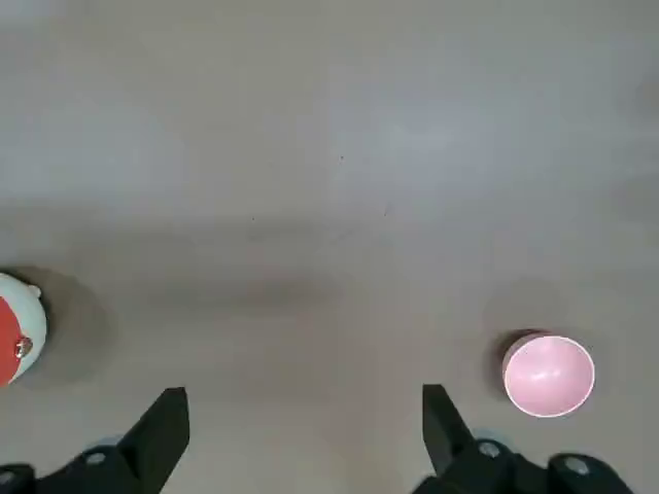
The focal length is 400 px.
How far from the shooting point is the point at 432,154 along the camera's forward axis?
0.556 meters

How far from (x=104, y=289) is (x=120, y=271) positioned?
0.042 meters

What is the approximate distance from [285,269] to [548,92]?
0.439m

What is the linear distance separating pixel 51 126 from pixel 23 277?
240 millimetres

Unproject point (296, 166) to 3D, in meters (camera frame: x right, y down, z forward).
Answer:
(-0.050, -0.118, 0.569)

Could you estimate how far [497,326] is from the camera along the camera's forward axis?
590 mm

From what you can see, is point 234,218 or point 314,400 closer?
point 234,218

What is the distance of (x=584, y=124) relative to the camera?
1.765ft

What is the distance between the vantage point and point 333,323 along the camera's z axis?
60.5cm

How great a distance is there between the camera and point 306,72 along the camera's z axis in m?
0.548

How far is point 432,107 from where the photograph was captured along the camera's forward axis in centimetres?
54.6

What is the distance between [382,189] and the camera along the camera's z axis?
568mm

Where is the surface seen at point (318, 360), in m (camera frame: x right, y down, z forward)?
(-0.019, 0.173, 0.616)

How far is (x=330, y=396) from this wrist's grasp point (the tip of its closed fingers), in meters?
0.501

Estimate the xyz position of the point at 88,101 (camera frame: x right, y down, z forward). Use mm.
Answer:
(-350, -213, 570)

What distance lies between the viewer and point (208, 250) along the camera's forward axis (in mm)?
597

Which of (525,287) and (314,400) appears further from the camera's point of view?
(314,400)

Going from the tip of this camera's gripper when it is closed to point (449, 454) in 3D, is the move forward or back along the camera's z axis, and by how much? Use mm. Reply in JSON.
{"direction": "back", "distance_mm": 49}

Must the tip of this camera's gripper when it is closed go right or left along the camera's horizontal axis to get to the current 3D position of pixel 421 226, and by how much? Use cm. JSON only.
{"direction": "right", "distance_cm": 13.9}

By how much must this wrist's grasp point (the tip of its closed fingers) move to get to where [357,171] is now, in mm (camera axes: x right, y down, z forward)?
(47, -164, 410)

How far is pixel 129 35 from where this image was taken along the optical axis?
0.552 meters

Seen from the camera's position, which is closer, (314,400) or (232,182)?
(232,182)

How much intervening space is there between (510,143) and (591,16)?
7.30 inches

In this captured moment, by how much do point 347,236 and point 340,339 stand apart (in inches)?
6.25

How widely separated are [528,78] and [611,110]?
11.9 cm
